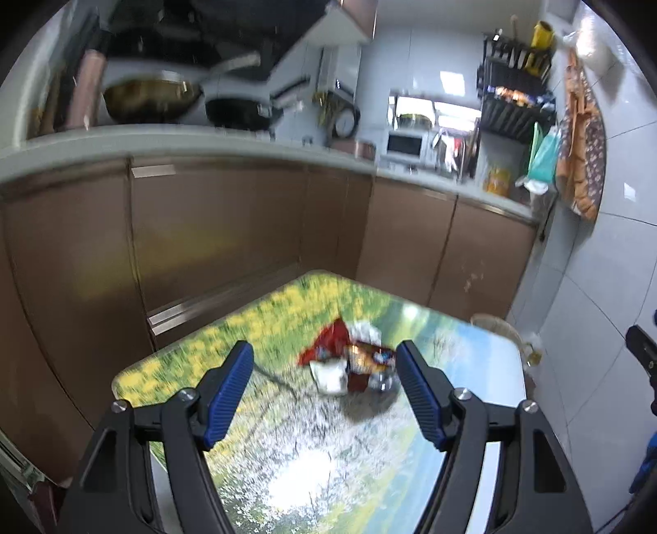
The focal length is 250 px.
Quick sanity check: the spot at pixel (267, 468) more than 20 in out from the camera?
No

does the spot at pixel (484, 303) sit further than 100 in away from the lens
No

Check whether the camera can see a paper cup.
No

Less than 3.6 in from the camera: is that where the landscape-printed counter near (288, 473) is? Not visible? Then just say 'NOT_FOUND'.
No

